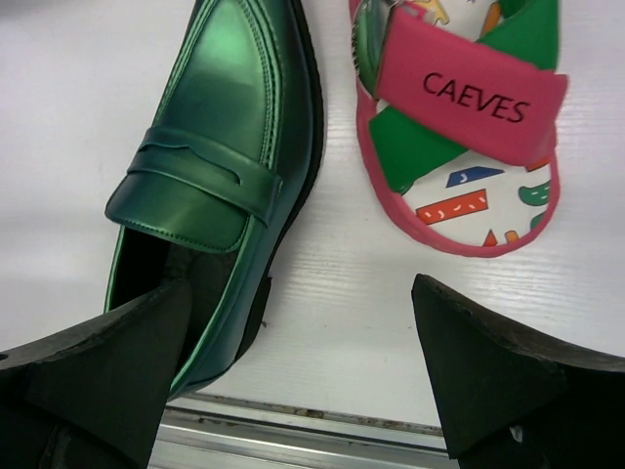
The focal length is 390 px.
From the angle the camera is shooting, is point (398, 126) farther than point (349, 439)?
No

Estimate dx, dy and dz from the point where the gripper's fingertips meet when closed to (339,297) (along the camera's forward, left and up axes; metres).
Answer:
(0.143, -0.024, -0.026)

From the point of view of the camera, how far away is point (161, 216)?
21.1 centimetres

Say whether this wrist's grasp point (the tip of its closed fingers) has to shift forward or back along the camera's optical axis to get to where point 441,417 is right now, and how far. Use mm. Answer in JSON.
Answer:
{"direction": "back", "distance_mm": 30}

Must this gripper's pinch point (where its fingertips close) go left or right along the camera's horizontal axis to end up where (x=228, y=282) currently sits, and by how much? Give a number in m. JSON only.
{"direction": "left", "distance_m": 0.044}

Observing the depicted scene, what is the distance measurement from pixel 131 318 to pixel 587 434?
101 millimetres

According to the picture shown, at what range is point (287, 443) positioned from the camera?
12.74 inches

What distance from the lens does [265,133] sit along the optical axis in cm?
23.0

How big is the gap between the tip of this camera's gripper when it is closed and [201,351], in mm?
107

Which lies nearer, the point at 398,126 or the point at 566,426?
the point at 566,426

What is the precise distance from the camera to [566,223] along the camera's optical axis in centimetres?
24.8

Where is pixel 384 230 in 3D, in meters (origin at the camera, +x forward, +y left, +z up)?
(0.276, -0.050, 0.005)

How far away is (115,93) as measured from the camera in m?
0.304

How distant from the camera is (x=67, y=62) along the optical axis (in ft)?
1.014

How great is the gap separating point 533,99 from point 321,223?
159 mm

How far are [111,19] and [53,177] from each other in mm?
141

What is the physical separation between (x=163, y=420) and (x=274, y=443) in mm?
108

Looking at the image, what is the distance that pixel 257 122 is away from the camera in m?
0.229

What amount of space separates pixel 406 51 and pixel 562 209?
0.153 metres

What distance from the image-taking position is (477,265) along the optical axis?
0.264 metres

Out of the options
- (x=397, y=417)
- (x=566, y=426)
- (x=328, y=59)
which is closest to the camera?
(x=566, y=426)

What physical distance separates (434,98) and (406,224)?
0.293 ft

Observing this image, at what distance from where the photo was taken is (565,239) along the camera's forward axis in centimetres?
25.0

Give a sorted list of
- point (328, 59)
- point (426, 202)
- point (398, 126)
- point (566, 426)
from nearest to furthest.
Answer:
point (566, 426) < point (398, 126) < point (426, 202) < point (328, 59)

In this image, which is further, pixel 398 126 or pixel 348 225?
pixel 348 225

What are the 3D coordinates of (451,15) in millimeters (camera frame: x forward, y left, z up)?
(212, -76, 123)

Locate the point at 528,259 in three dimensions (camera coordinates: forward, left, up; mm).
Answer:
(257, -144, -15)
